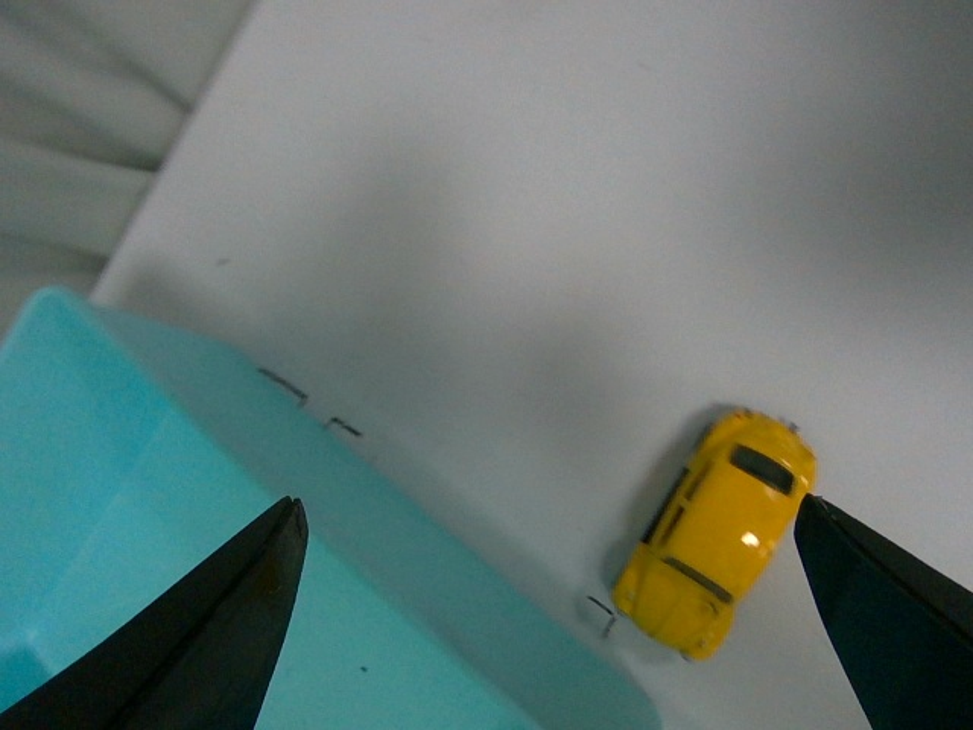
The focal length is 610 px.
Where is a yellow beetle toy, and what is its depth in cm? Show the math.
Location: (719, 531)
Edges: (653, 639), (779, 421)
Size in the image = sqrt((779 - 653)**2 + (639 - 421)**2) = 252 px
True size ~ 9.9 cm
Depth = focal length * true size / size in the image = 610 * 9.9 / 252 = 24.0 cm
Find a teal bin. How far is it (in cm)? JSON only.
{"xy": [137, 502], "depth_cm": 35.9}
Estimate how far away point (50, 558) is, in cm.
34.7
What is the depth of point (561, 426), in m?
0.29
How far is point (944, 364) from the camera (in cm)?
24.5
